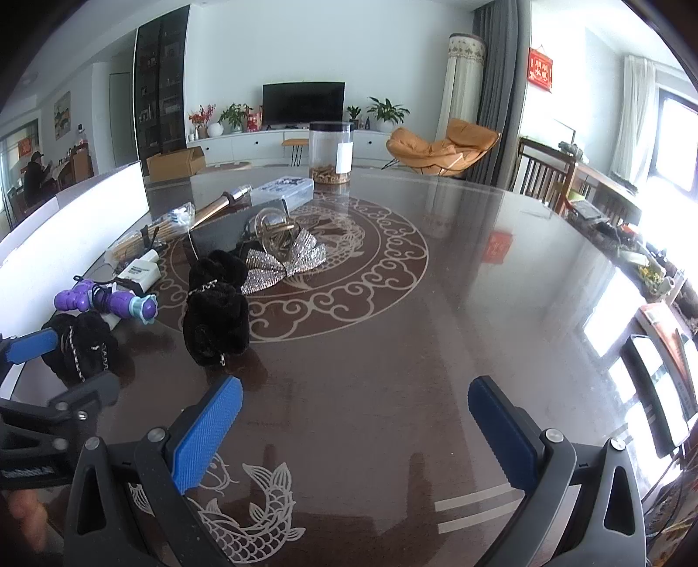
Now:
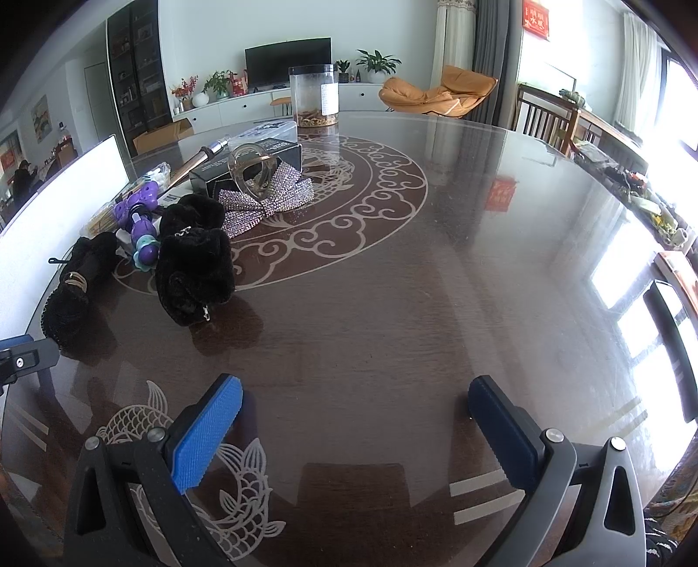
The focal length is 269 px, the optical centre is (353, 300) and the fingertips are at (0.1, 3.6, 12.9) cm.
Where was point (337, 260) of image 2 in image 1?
[350, 323]
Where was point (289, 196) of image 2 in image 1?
[307, 259]
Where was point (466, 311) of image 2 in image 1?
[455, 370]
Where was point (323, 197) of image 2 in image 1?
[337, 263]
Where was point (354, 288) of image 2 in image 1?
[364, 349]
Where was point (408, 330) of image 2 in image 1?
[406, 385]
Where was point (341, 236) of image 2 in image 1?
[354, 302]
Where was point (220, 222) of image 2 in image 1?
[245, 277]
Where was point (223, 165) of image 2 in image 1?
[243, 215]
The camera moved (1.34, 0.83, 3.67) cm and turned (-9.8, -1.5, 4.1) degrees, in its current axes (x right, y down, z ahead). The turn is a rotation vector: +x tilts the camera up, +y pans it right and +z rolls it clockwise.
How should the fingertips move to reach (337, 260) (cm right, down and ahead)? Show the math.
In image 1: (350, 323)
Lens distortion: small
With the camera's turn undone = (350, 323) rotated by (9.8, 1.5, -4.1) degrees = (357, 277)
Parallax in x = 357 − 337 = 20 px
Pixels from centre = 357 − 353 = 4 px
Depth = (focal length × move right − pixels from centre × move ahead) / parallax = (269 × 1.34 − 4 × 3.67) / 20 = (360.46 − 14.68) / 20 = 345.78 / 20 = 17.3 cm
Right of the camera = (x − centre x) × depth / focal length = (337 − 353) × 17.3 / 269 = -1.0 cm
Down from the camera = (y − centre y) × depth / focal length = (260 − 300) × 17.3 / 269 = -2.6 cm
From the fingertips = (right, down, depth) − fingertips = (-1.0, -2.6, 17.3) − (0.1, 3.6, 12.9) = (-1.1, -6.2, 4.4) cm
Is that point where the fingertips would close? no
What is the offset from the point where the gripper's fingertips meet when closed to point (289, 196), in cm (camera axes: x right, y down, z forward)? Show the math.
In image 1: (307, 259)
Lens distortion: too large to triangulate
Depth ≈ 19.6 cm
Right of the camera ≈ -5.0 cm
Down from the camera ≈ -8.2 cm
From the fingertips = (right, down, depth) − fingertips = (-5.0, -8.2, 19.6) − (0.1, 3.6, 12.9) = (-5.1, -11.8, 6.7) cm
Is that point where the fingertips would close? no
